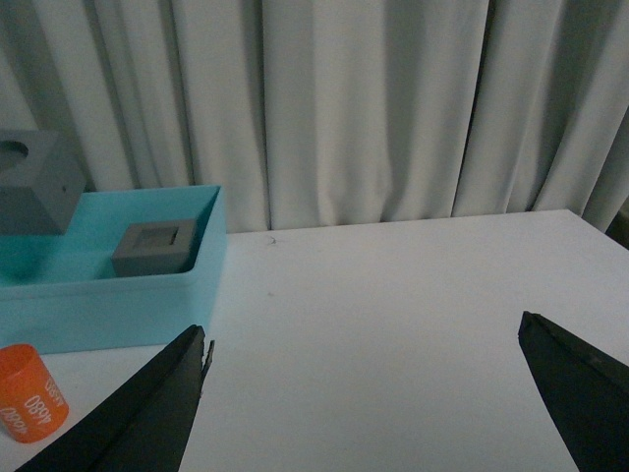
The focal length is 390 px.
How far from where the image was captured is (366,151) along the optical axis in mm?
630

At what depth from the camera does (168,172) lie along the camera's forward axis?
602 millimetres

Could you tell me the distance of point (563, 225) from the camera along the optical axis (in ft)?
2.233

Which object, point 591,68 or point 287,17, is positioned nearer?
point 287,17

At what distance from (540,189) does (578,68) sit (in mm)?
208

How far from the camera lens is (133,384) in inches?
3.01

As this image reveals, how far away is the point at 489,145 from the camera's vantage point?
629 millimetres

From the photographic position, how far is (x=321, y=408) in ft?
1.265

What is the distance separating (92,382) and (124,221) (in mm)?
276

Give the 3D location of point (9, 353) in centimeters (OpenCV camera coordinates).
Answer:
(-27.0, 9.9, 34.2)

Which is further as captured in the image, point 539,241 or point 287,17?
point 539,241

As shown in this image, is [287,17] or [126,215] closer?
[287,17]

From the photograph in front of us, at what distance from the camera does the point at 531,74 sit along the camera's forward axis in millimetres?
565

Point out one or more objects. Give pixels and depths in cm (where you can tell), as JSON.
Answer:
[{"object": "box", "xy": [108, 295]}, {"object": "orange cylinder", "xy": [28, 403], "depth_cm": 33.9}, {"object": "held cube", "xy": [34, 182], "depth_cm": 34.1}, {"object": "square-recess cube", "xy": [155, 247], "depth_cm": 48.7}]

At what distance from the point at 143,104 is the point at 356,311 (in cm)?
40.8

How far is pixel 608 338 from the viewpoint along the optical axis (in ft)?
1.495

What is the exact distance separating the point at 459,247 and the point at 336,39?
363 mm

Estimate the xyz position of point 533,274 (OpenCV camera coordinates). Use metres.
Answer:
(0.316, 0.049, 0.563)
